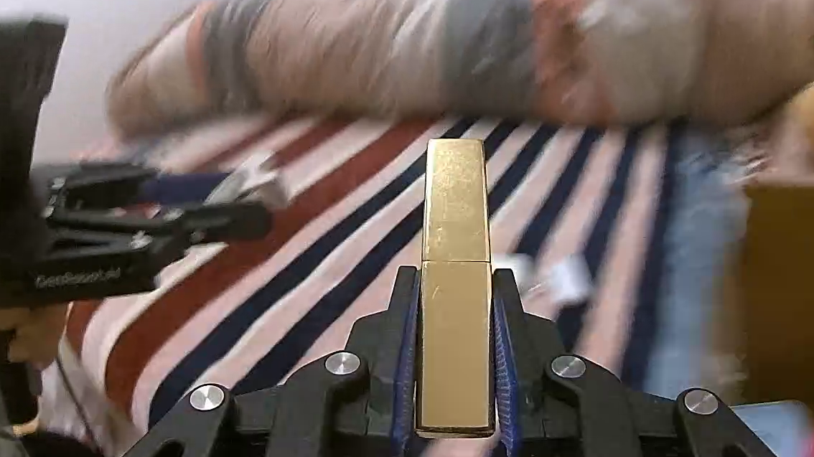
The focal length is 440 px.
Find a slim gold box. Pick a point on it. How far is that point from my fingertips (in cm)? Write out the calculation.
Where the fingertips would meet: at (451, 290), depth ≈ 12.9 cm
Slim gold box: at (454, 290), depth ≈ 10.8 cm
Forward = object depth - fingertip depth = 10.8 - 12.9 = -2.1 cm
Right of the fingertips ≈ 0.1 cm
Down from the fingertips ≈ -0.6 cm
Distance = sqrt(forward^2 + right^2 + down^2) = sqrt((-2.1)^2 + 0.1^2 + (-0.6)^2) = 2.2 cm
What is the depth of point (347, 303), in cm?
39.6
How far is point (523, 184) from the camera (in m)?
0.563
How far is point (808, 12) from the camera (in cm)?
45.4
